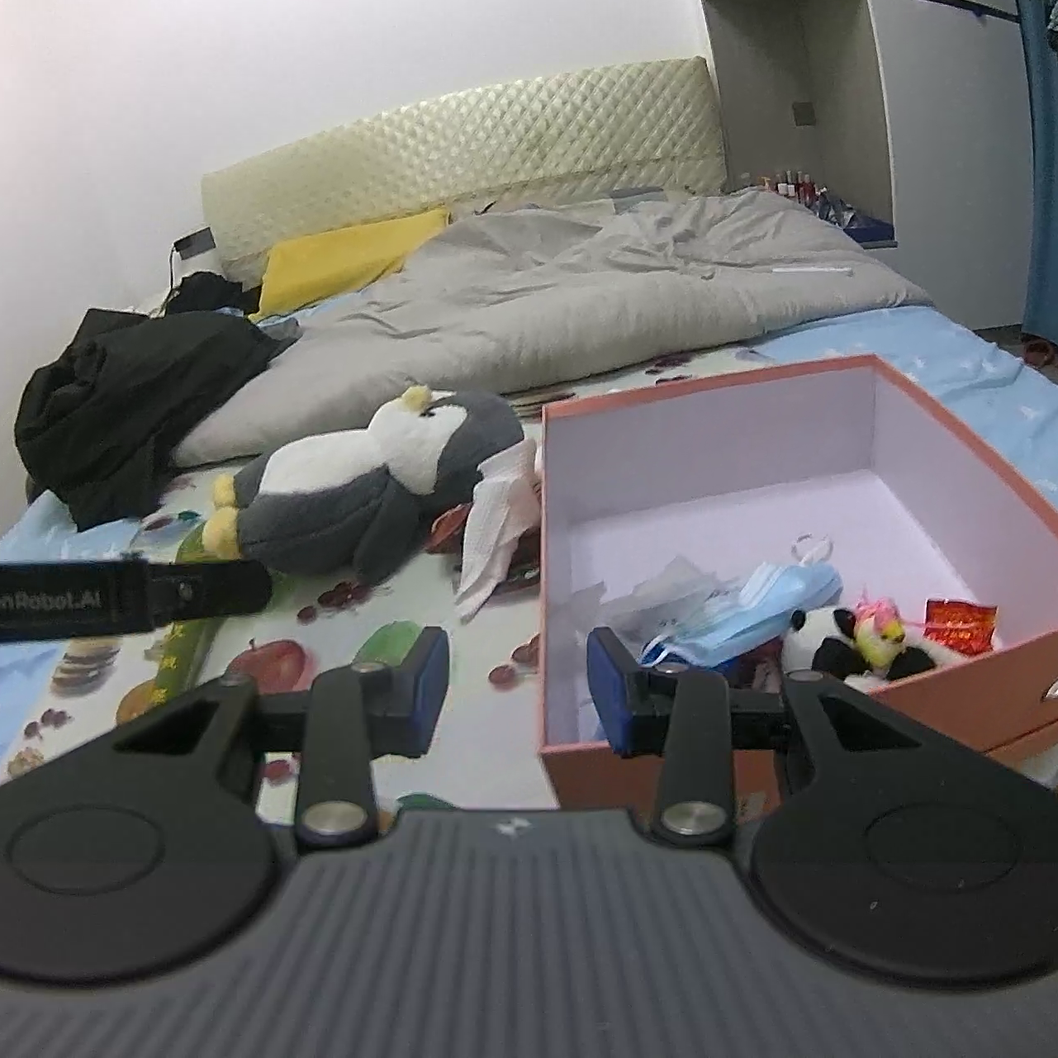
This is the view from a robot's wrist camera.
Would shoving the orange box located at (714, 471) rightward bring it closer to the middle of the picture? No.
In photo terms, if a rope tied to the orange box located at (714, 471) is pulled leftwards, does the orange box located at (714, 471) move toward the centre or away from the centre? Toward the centre.
